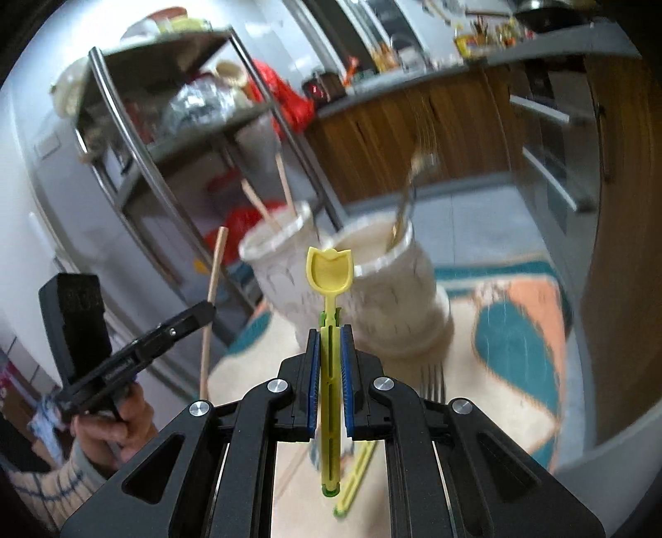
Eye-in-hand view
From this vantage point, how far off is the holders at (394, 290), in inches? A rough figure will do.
I'd say 7 in.

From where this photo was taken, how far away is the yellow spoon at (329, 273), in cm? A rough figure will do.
The depth is 13 cm.

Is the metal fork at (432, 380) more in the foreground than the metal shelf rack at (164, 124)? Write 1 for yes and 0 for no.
1

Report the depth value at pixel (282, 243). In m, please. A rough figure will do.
The depth is 0.20 m.

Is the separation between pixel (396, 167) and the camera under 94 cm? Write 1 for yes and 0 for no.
0

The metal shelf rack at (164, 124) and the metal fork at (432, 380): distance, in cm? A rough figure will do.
About 78 cm, straight-line.

